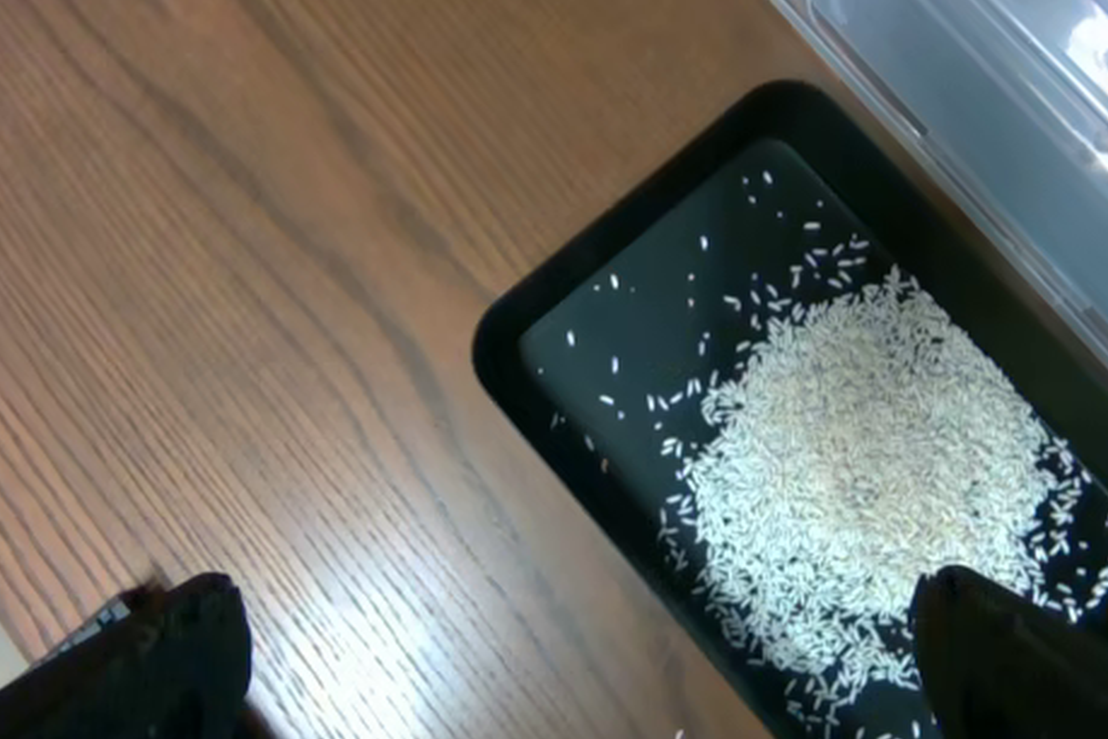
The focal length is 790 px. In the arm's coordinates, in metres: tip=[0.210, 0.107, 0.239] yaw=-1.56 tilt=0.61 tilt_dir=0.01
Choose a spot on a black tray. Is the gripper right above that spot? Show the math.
Black tray: at (710, 225)
Spot straight below the gripper: (572, 501)
Offset right in the image ≈ 0.061 m
Offset up in the image ≈ 0.123 m
Image right, in the arm's axes = (cos(yaw), sin(yaw)) = (cos(-1.56), sin(-1.56)) = (0.011, -1.000)
Image up, in the arm's axes = (-sin(yaw), cos(yaw)) = (1.000, 0.011)
Move = offset right × image right + offset up × image up = 0.061 × (0.011, -1.000) + 0.123 × (1.000, 0.011) = (0.124, -0.060) m
Target = tip + move = (0.210, 0.107) + (0.124, -0.060) = (0.334, 0.047) m
Distance to move = √(0.124² + (-0.060)²) = 0.138 m
Lined up (within 0.02 m)? 0.138 ≥ 0.02, so no
